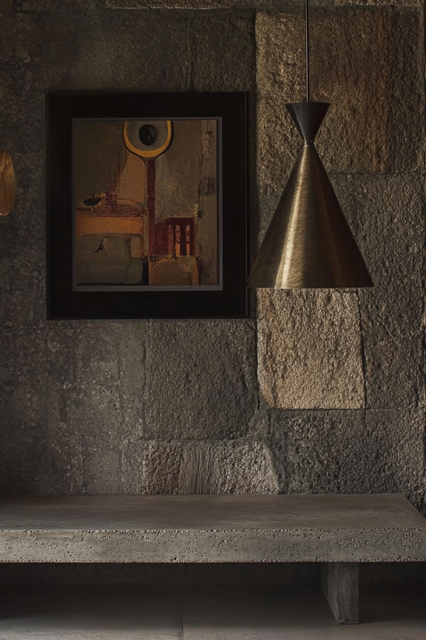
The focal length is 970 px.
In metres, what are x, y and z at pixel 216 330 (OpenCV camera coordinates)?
(0.01, 0.03, 3.31)

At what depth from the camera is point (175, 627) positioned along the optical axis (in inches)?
118

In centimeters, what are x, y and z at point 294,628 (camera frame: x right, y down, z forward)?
(25, 94, 299)

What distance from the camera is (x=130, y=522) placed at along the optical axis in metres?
2.94

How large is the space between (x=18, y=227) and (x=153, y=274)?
1.60ft

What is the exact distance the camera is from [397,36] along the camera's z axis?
3.29m

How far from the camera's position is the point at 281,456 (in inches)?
132

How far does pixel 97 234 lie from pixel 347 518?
1234mm

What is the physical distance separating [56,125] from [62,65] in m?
0.21

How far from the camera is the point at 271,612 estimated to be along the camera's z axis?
10.3 feet

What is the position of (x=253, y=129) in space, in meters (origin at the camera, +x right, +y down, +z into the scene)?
(0.14, -0.65, 3.29)

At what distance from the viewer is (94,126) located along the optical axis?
128 inches

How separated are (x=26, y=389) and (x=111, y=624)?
0.83 metres

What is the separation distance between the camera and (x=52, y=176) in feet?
10.6

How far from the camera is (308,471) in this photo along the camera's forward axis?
3347 mm

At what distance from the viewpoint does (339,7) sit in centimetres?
328

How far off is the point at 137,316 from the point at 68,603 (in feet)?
3.18

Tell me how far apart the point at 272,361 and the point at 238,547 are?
0.70 meters
